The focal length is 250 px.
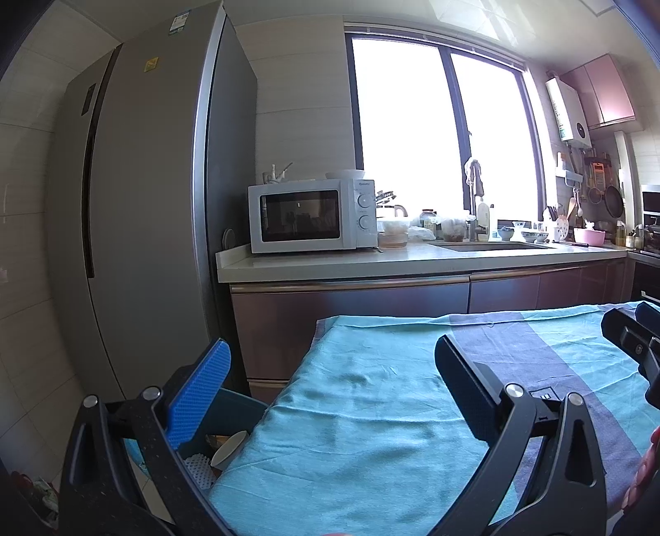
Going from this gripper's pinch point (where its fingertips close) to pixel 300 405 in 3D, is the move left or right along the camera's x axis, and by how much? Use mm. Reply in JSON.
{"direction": "left", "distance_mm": 35}

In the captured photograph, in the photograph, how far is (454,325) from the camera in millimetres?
419

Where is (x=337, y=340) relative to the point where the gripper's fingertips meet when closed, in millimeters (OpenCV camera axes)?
(9, 87, 274)

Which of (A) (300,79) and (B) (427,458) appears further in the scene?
(A) (300,79)

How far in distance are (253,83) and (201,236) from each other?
91.7cm

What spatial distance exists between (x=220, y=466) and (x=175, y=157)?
68.4 centimetres

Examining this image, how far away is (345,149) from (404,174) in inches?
14.26

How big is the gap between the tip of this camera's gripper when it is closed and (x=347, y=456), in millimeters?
139

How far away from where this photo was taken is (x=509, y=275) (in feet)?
2.270

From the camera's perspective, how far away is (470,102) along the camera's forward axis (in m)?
1.227

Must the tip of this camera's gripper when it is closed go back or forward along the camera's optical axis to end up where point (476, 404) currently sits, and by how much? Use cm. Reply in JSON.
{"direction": "back", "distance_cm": 6.2}

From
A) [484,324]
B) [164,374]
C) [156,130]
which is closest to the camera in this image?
[484,324]

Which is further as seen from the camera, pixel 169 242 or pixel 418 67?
pixel 418 67

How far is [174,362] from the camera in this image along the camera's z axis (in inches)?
24.52

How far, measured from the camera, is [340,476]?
6.07 inches

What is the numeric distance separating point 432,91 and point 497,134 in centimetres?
53.2

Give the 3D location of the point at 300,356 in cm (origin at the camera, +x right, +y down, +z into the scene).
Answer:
(-9.7, 27.0, 72.3)

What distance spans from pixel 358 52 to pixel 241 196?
120.4 cm

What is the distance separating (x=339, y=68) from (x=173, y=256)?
1.253 metres

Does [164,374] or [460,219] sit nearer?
[164,374]

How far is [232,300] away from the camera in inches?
27.09

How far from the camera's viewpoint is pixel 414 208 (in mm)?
1296

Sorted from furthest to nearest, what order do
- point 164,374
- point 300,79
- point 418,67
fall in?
point 418,67 → point 300,79 → point 164,374

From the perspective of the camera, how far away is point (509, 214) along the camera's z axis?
1.368m

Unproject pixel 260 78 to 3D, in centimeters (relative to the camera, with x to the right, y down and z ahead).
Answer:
(-39.2, -102.0, 105.8)

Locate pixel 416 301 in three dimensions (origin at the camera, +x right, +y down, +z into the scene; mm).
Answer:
(241, 99, 695)

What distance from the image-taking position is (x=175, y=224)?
0.555 metres
